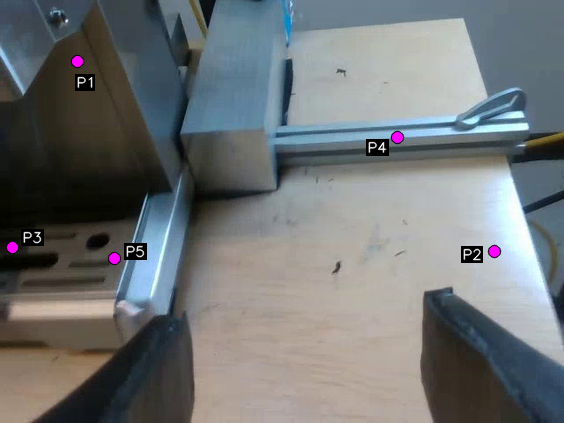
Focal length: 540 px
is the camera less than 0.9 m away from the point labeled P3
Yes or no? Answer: Yes.
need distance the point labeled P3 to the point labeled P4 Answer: 0.351 m.
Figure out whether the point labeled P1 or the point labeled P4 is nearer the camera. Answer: The point labeled P1.
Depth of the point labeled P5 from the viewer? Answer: 0.418 m.
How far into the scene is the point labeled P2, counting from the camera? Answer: 0.453 m.
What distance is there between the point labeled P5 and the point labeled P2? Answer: 0.309 m.
